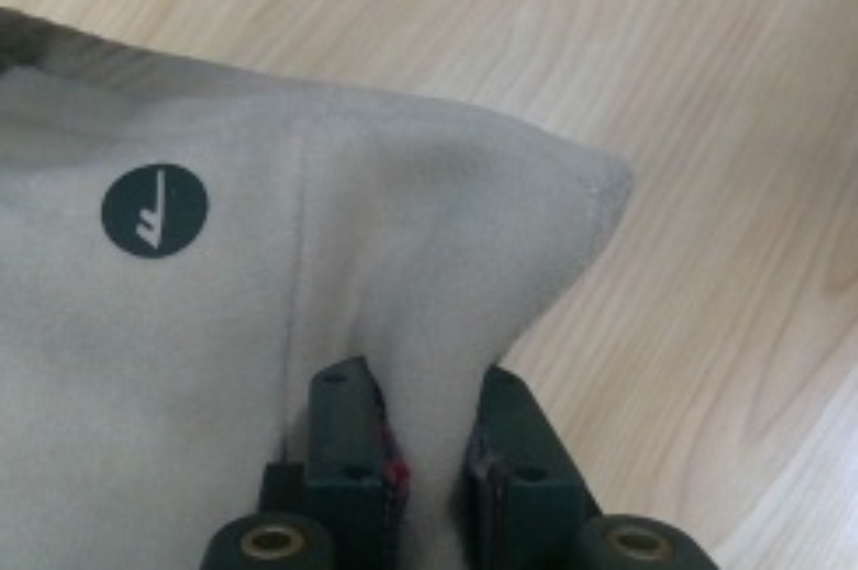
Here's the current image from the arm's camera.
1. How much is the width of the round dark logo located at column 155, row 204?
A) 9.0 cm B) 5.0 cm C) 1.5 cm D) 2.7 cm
C) 1.5 cm
